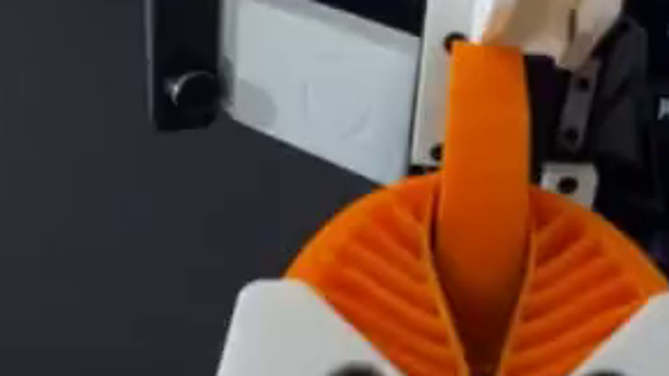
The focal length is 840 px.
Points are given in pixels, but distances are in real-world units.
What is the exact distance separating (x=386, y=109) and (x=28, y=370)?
7.914ft

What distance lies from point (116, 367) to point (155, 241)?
408mm

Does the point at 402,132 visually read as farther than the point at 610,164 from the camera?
No

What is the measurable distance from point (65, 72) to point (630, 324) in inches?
124.71

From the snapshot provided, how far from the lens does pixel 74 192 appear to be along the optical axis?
9.299 ft

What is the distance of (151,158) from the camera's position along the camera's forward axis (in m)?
2.89

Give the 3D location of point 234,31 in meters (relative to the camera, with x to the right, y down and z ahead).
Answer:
(-0.039, -0.063, 0.346)

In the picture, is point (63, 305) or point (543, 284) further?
point (63, 305)

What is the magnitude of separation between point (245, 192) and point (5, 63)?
1.06 m

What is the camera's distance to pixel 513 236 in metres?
0.17

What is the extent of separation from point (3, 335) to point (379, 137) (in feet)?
8.15

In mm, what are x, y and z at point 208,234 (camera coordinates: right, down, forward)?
(-380, 140, 2699)

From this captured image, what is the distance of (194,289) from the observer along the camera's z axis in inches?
102.09

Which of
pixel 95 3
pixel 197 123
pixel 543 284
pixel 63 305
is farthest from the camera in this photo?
pixel 95 3

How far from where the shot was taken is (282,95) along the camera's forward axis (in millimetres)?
340

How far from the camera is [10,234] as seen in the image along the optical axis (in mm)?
2765

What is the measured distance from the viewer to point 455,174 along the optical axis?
17.2 centimetres

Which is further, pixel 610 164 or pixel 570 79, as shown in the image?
pixel 610 164

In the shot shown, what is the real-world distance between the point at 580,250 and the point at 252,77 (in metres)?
0.21

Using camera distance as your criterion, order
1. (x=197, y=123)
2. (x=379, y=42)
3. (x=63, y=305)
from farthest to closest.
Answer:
(x=63, y=305), (x=197, y=123), (x=379, y=42)

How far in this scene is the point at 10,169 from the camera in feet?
9.53

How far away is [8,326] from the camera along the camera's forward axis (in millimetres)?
2586

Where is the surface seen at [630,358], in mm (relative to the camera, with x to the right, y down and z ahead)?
(50, 29, 139)
